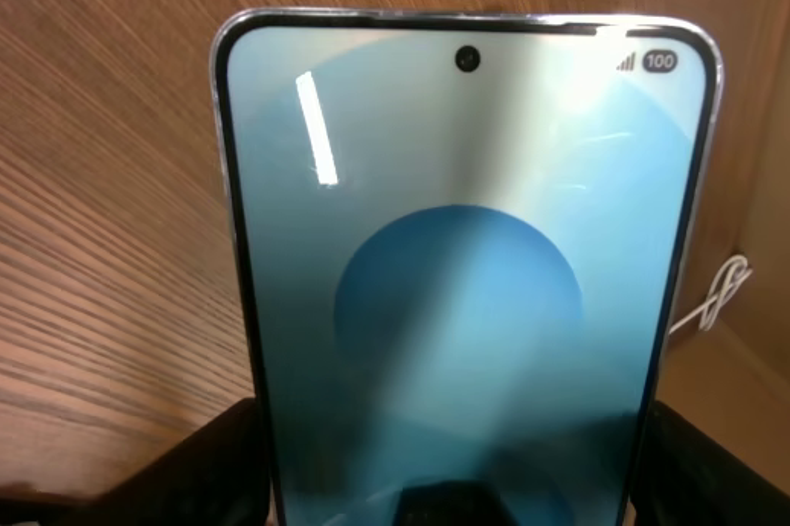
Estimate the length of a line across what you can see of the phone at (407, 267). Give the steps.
Actual span ~ 7.0 cm
Opposite edges: (238, 267), (677, 267)
Apparent span = 677 - 238 = 439 px
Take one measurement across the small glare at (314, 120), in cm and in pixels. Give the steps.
Actual span ~ 1.6 cm
Opposite edges: (303, 74), (329, 184)
Apparent span = sqrt((329 - 303)**2 + (184 - 74)**2) = 113 px
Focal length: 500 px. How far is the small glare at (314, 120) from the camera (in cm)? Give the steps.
Distance = focal length * actual span / apparent span = 500 * 1.6 / 113 = 7.1 cm
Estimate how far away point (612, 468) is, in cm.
9.2
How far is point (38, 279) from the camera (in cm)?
26.0
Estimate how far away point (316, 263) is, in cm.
7.8
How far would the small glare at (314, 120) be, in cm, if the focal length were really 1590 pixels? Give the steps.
Distance = focal length * actual span / apparent span = 1590 * 1.6 / 113 = 22.5 cm
